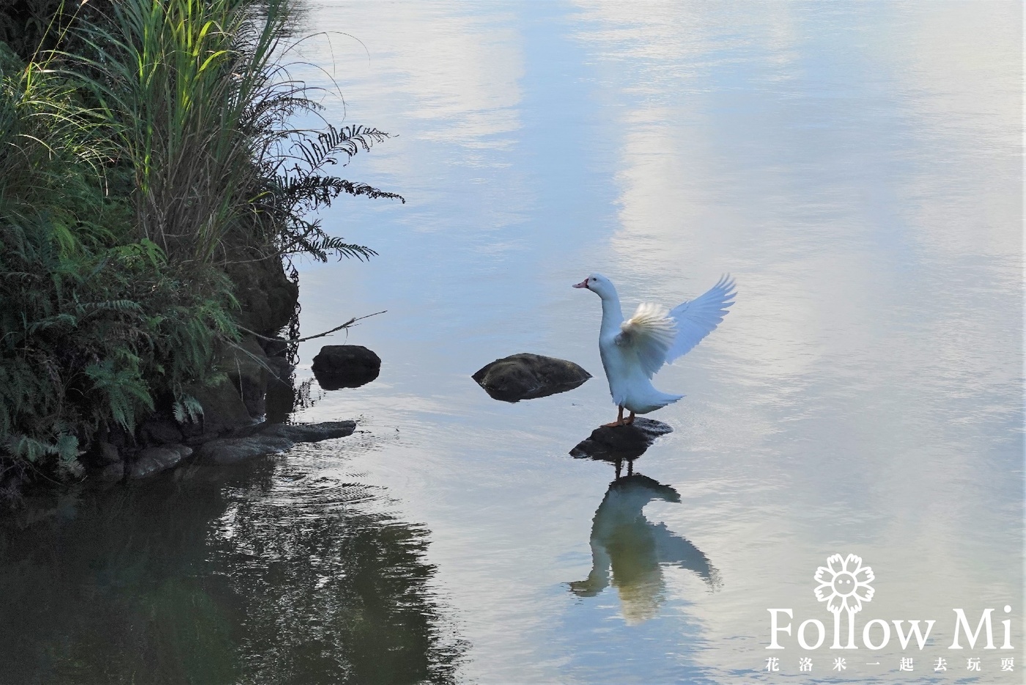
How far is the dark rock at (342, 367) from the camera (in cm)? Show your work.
Endpoints: (311, 368), (380, 366)
True size: about 39.0 cm
Size in the image = sqrt((380 - 311)^2 + (368 - 366)^2) = 69 px
Focal length: about 2690 px
Distance from the camera = focal length * true size / size in the image = 2690 * 39.0 / 69 = 1520.4 cm
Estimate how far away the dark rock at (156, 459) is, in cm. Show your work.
Endpoints: (127, 472), (191, 448)
True size: about 32.5 cm
Size in the image = sqrt((191 - 127)^2 + (472 - 448)^2) = 68 px
Distance from the camera = focal length * true size / size in the image = 2690 * 32.5 / 68 = 1285.7 cm
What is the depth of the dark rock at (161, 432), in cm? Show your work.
Endpoints: (139, 433), (180, 430)
True size: about 19.6 cm
Size in the image = sqrt((180 - 139)^2 + (433 - 430)^2) = 41 px
Distance from the camera = focal length * true size / size in the image = 2690 * 19.6 / 41 = 1286.0 cm
